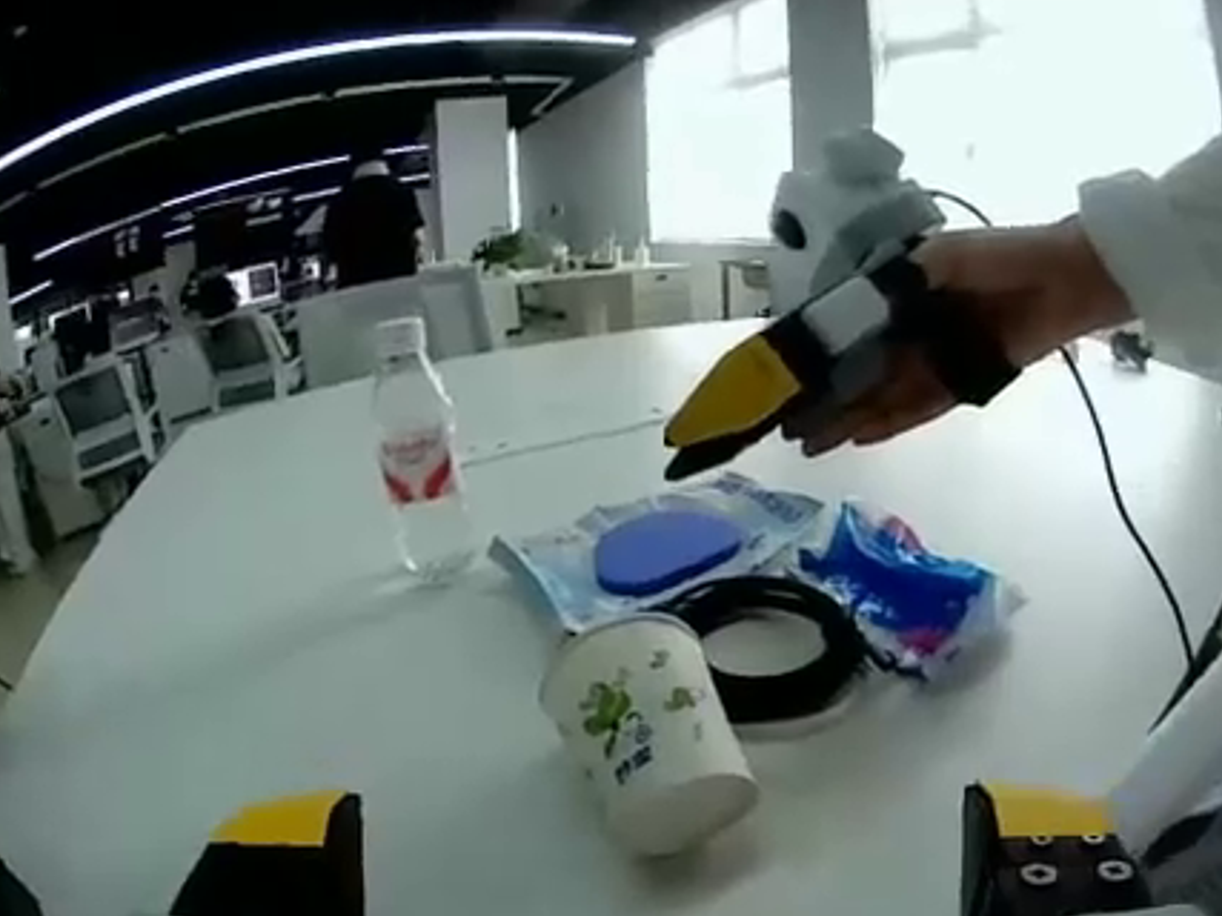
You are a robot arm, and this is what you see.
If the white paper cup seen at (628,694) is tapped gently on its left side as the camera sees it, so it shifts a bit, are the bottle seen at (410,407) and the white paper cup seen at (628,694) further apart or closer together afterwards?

further apart

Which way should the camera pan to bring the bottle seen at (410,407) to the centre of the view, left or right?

left

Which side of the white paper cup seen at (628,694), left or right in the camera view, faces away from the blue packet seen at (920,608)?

left

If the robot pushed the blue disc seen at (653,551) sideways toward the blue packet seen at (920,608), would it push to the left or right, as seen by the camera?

right

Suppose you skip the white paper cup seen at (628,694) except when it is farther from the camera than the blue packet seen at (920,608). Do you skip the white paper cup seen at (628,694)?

yes

